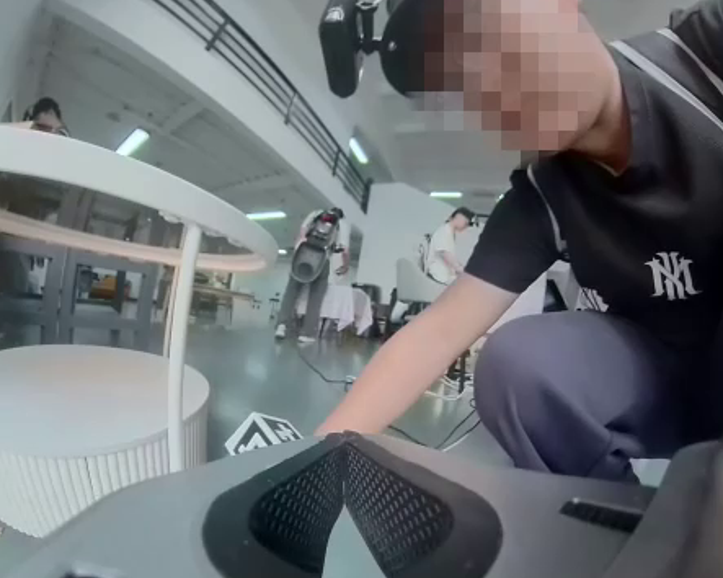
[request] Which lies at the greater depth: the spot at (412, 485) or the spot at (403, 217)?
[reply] The spot at (403, 217).
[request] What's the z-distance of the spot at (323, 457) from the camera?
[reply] 8.2 cm.
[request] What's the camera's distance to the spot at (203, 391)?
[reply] 34.6 cm.
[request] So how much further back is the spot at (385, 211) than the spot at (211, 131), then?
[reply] 286.5 cm.
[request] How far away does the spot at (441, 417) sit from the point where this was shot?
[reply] 94.9 cm.
